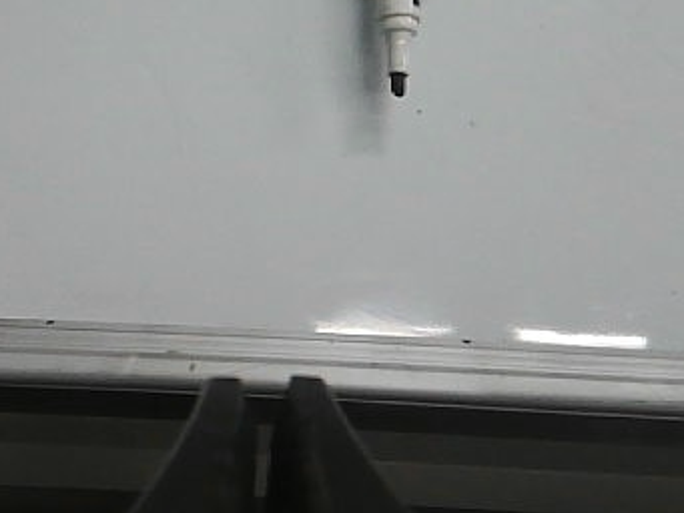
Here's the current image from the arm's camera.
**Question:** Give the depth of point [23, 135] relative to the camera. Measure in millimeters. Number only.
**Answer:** 329

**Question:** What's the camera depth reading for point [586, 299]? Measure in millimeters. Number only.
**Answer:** 338

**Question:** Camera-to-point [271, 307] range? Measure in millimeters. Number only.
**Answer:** 328

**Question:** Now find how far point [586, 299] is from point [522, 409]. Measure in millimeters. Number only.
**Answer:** 43

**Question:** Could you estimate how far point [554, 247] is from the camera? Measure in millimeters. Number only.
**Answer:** 339

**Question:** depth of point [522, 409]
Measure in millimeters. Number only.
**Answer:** 329

